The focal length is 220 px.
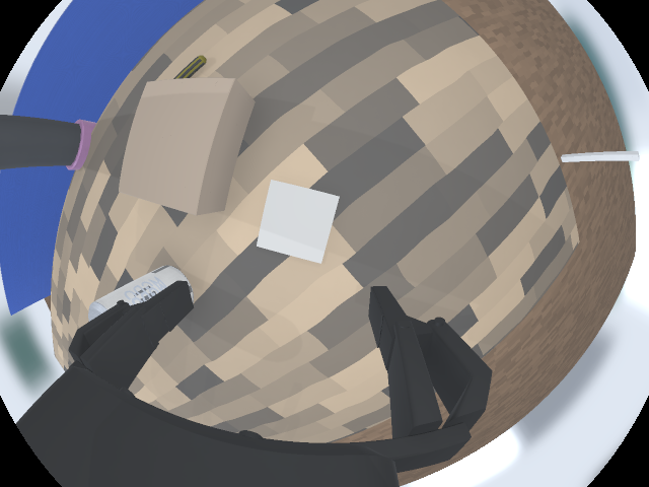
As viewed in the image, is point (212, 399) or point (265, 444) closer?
point (265, 444)

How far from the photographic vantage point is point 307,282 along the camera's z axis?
0.746 feet

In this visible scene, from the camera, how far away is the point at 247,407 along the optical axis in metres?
0.277

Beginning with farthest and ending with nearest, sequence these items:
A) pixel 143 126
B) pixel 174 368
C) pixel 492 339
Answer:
pixel 174 368 → pixel 492 339 → pixel 143 126

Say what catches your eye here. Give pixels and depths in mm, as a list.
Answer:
- box [186, 143]: 146 mm
- tile [297, 220]: 212 mm
- screwdriver [192, 67]: 166 mm

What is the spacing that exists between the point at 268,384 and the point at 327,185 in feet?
0.884

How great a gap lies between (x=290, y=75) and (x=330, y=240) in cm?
17.9

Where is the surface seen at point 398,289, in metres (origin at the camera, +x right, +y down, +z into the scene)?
(0.079, 0.050, 0.227)

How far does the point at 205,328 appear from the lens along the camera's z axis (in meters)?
0.245

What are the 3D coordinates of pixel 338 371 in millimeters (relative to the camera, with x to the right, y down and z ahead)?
(18, 164, 253)

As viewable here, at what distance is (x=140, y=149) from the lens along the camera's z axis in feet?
0.480

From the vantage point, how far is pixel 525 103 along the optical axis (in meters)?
0.172

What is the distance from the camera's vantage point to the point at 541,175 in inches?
7.58

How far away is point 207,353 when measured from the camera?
0.254 metres

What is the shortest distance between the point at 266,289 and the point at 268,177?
11.7 centimetres

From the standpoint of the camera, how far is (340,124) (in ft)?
0.637

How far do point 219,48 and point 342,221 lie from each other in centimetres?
25.9

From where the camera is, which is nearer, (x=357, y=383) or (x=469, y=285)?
(x=469, y=285)
